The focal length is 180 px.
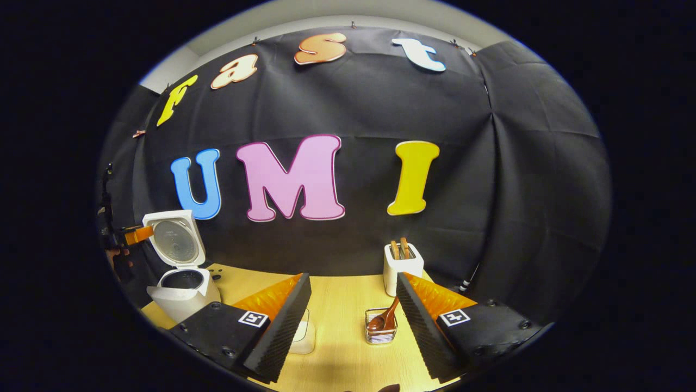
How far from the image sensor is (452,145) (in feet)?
1.758

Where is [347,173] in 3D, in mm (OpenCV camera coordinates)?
(-3, -96, 542)

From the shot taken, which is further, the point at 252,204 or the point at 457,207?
the point at 457,207

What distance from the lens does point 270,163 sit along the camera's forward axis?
0.498 m

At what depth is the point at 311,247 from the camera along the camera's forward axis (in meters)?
0.632

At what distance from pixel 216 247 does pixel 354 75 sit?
3.239ft

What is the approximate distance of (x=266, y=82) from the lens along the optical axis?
1.392 feet

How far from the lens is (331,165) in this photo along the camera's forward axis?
1.712 ft

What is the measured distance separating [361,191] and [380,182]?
0.070m

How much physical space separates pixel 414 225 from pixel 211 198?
80.7 cm

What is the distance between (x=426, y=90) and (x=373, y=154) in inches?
14.57

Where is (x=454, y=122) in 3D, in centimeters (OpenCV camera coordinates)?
(40.1, -33.8, 51.1)

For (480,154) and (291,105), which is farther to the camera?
(480,154)

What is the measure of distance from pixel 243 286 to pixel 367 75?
1062 millimetres

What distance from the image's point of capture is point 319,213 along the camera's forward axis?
0.564 meters

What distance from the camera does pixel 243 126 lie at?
1.503 ft

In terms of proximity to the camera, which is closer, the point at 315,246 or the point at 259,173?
the point at 259,173

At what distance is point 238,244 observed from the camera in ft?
2.004

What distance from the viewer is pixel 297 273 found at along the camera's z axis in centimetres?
68.7

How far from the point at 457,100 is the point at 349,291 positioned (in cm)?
95.5

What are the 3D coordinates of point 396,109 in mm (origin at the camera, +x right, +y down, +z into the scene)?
(159, -347, 495)
